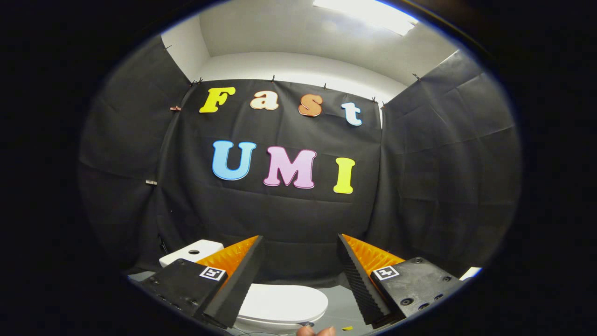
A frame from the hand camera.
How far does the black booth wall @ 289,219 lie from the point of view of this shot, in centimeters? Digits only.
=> 96.5
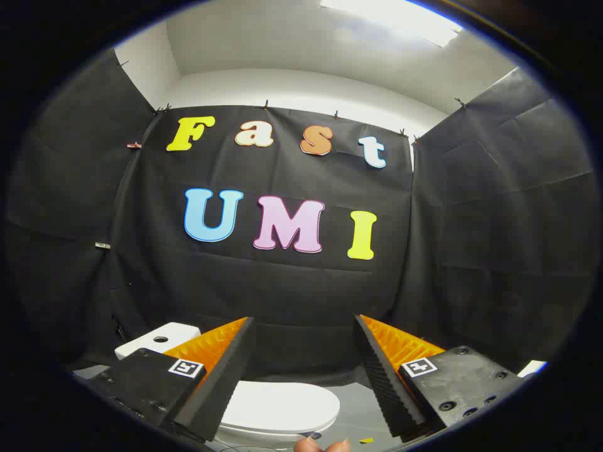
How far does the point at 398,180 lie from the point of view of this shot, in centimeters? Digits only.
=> 120.1
